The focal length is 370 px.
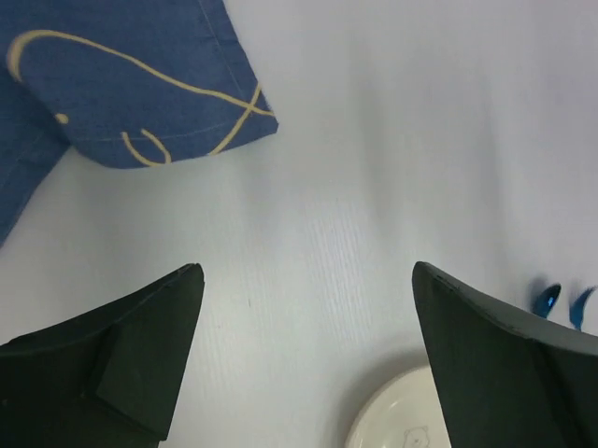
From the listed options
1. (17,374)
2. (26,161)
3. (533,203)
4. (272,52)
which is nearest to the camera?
(17,374)

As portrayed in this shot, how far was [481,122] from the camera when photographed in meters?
0.403

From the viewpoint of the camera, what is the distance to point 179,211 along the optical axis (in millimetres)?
310

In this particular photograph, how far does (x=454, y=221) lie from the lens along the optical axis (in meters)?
0.397

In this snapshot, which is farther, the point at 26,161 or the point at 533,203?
the point at 533,203

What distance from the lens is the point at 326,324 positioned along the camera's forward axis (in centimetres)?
35.6

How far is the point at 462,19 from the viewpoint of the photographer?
0.392m

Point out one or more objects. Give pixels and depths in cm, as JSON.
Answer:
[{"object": "seemingly crumpled blue cloth", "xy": [140, 84], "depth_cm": 28.3}]

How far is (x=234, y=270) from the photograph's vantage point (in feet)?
1.069

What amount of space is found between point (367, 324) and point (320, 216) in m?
0.122

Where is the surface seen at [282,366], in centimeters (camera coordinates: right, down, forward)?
(-2.0, 13.4, 34.5)

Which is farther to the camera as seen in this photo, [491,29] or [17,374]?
[491,29]

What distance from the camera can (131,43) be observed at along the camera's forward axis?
0.935 ft

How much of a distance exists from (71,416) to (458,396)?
9.7cm

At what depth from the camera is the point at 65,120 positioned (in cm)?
23.9

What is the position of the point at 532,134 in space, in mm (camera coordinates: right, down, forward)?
(270, -106, 427)

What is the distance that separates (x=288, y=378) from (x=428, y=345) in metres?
0.247

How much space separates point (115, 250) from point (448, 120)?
0.349m
